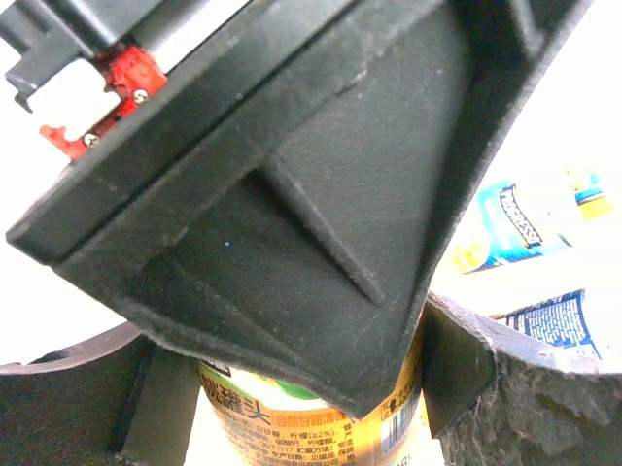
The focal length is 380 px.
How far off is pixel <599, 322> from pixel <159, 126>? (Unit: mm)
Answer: About 349 millimetres.
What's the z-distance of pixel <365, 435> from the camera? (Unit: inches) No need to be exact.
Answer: About 4 inches.
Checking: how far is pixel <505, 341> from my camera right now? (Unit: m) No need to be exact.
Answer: About 0.08 metres.
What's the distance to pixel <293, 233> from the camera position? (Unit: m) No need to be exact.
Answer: About 0.06 metres.
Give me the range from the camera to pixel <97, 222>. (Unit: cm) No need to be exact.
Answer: About 4 centimetres.
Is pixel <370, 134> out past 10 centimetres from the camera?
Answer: No.
